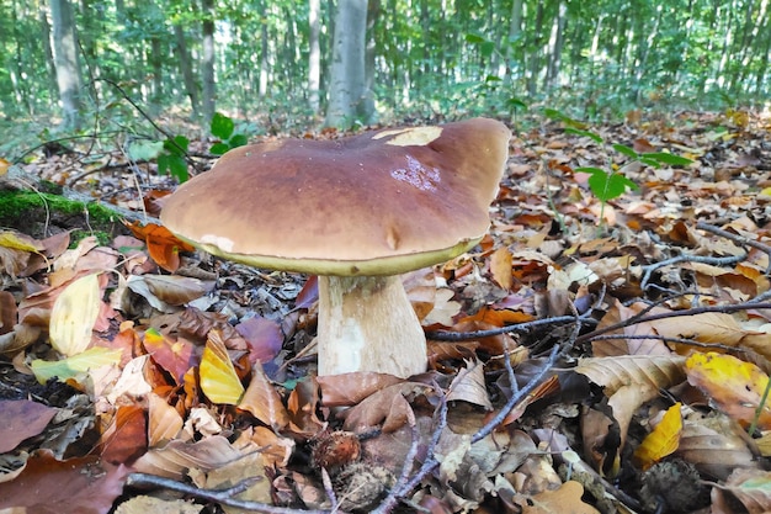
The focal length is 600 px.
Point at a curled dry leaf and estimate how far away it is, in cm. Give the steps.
Position in the image: (187, 457)
Opposite edges: (133, 466), (238, 450)
Apparent span = sqrt((238 - 133)^2 + (466 - 450)^2) = 106 px
Real span ≈ 5.0 cm
Distance = focal length * real span / apparent span = 600 * 5.0 / 106 = 28.3 cm
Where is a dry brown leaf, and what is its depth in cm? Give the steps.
Position in the image: (633, 372)
Opposite edges: (574, 370), (684, 372)
Apparent span = sqrt((684 - 574)^2 + (372 - 370)^2) = 110 px
Real span ≈ 6.0 cm
Distance = focal length * real span / apparent span = 600 * 6.0 / 110 = 32.7 cm
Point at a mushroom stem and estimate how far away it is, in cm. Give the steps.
Position in the image: (368, 327)
Opposite edges: (319, 293), (425, 365)
Apparent span = sqrt((425 - 319)^2 + (365 - 293)^2) = 128 px
Real span ≈ 7.5 cm
Distance = focal length * real span / apparent span = 600 * 7.5 / 128 = 35.2 cm
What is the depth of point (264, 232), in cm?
26.9
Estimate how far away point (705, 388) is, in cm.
30.5
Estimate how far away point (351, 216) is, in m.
0.274
